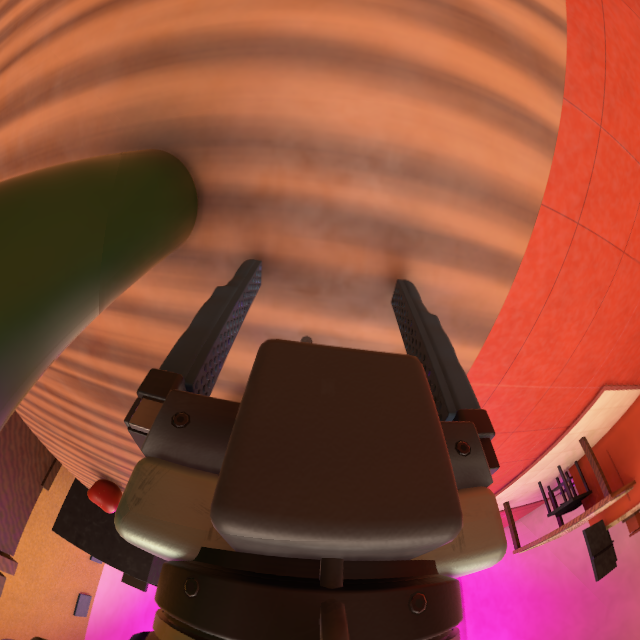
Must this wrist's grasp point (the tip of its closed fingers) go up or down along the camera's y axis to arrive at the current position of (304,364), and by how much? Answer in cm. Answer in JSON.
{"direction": "down", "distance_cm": 3.1}

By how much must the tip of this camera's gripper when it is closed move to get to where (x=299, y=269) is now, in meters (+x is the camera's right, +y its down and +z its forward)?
(-0.018, -0.009, 0.008)

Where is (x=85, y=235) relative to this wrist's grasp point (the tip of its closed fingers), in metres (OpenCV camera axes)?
(-0.082, -0.005, -0.100)

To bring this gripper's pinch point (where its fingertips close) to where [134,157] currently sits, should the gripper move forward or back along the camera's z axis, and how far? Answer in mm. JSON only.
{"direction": "back", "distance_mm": 67}

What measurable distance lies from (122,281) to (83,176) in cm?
4.7

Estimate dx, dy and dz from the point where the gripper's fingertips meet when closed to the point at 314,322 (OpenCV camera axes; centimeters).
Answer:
(-0.9, 2.5, 2.9)

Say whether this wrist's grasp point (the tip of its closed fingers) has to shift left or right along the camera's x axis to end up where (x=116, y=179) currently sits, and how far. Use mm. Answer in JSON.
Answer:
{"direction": "left", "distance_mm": 87}

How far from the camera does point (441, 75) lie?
0.337ft

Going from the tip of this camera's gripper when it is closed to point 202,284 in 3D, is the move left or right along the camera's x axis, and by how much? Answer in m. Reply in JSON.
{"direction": "left", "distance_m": 0.087}

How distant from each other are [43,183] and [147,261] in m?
0.065

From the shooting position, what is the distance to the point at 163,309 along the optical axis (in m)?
0.197

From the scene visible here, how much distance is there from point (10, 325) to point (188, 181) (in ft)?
0.404

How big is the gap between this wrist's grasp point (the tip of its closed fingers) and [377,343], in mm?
66

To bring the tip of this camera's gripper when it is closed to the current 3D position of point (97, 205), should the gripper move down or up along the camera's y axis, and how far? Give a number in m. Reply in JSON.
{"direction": "up", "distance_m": 0.017}

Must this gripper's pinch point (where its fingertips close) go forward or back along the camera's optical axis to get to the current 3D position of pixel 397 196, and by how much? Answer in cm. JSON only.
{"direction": "back", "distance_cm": 2.1}

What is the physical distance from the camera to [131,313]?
7.90 inches

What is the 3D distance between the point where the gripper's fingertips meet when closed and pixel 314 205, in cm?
4.6

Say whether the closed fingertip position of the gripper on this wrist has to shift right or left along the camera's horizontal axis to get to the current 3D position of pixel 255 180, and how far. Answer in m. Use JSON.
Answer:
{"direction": "left", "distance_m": 0.042}

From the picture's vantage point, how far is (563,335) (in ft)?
3.566

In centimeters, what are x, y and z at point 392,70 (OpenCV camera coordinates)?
(3.9, -13.3, 10.5)
